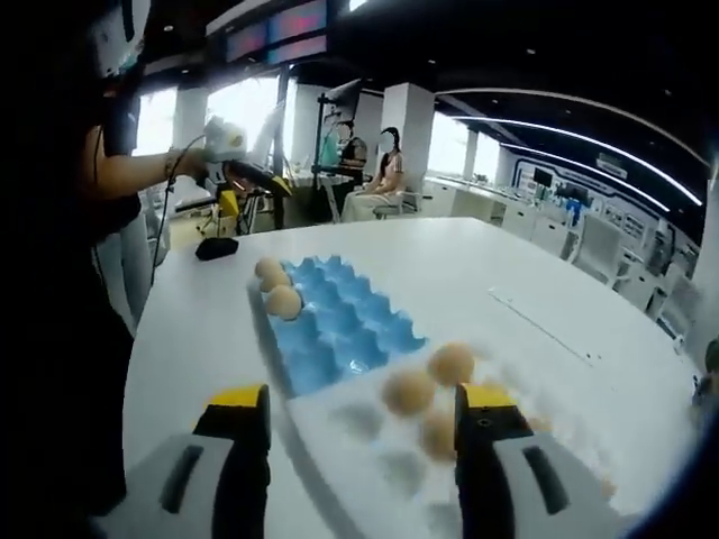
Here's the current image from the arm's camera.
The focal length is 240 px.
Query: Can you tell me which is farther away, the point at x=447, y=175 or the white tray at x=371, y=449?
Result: The point at x=447, y=175 is farther.
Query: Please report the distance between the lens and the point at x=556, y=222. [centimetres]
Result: 176.0 centimetres from the camera.
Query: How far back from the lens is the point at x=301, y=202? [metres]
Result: 2.100 metres, roughly.
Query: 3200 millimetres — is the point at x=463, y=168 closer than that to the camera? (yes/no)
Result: no
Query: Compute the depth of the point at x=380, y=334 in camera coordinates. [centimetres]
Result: 24.0 centimetres.
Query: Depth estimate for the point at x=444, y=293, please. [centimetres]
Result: It's 38.3 centimetres away.
